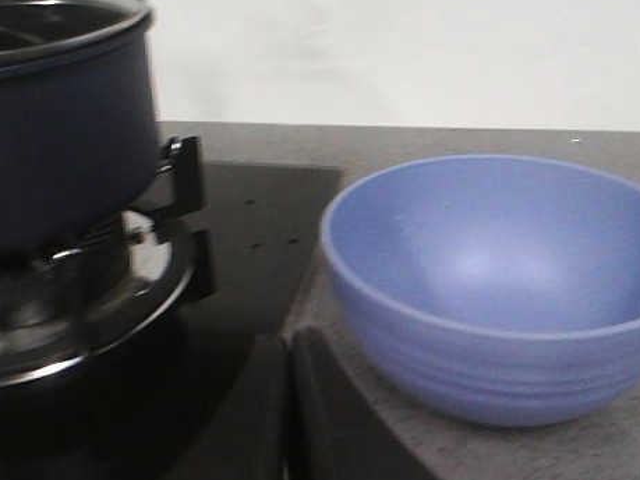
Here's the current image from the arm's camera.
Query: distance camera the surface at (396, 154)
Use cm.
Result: 53.8 cm
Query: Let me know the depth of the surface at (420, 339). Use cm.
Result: 23.4 cm
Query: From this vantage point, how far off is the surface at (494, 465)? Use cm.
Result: 27.2 cm
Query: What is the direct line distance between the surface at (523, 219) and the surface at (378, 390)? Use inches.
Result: 4.5 in
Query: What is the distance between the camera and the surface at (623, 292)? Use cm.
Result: 30.8 cm
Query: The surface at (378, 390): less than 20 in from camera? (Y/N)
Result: Y
